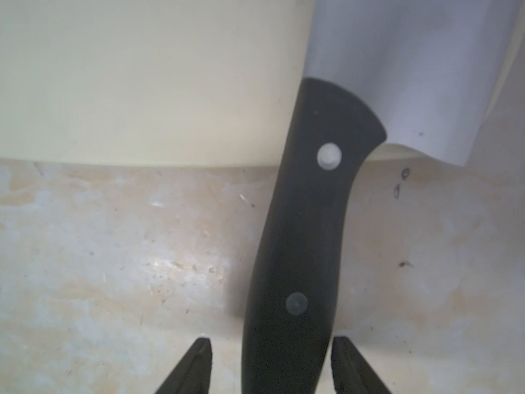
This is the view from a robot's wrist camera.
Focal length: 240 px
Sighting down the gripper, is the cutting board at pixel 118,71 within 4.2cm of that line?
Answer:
nope
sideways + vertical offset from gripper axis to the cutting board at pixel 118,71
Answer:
Move the gripper 57mm left and 88mm up.
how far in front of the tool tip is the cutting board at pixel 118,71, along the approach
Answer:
34mm more.
